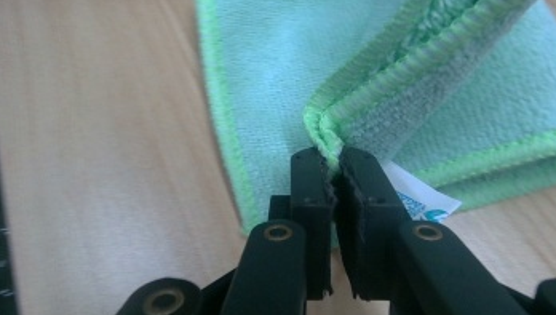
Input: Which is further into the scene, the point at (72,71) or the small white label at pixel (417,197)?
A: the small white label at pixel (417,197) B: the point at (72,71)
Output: B
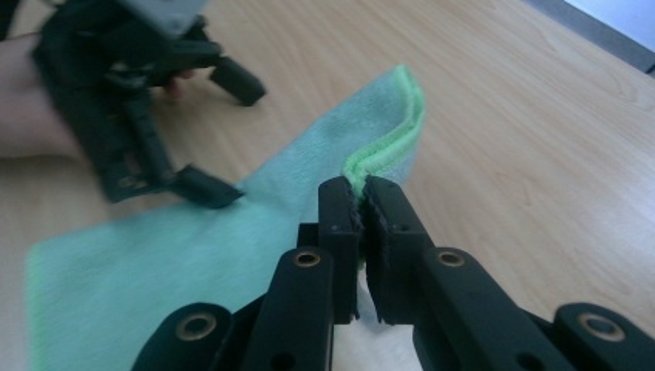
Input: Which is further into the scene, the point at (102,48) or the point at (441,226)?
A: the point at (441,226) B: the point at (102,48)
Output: A
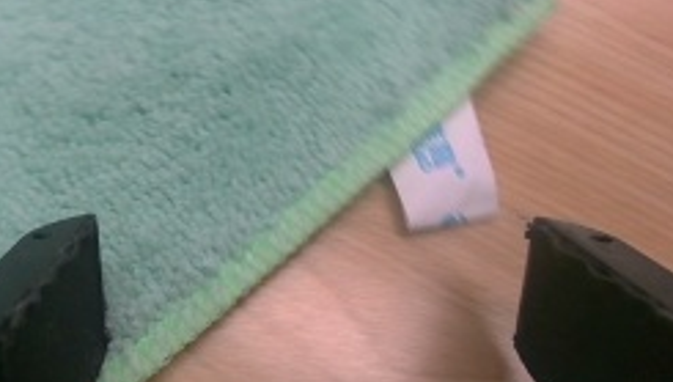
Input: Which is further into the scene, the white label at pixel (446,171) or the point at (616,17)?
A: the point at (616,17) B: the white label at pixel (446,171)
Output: A
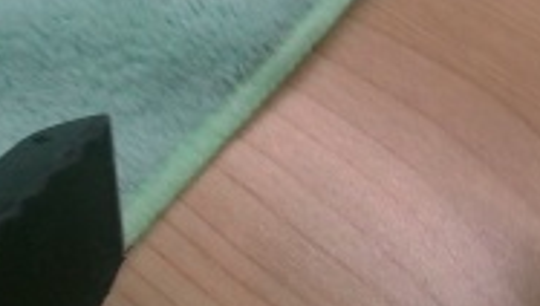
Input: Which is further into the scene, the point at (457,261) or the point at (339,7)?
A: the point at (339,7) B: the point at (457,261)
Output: A
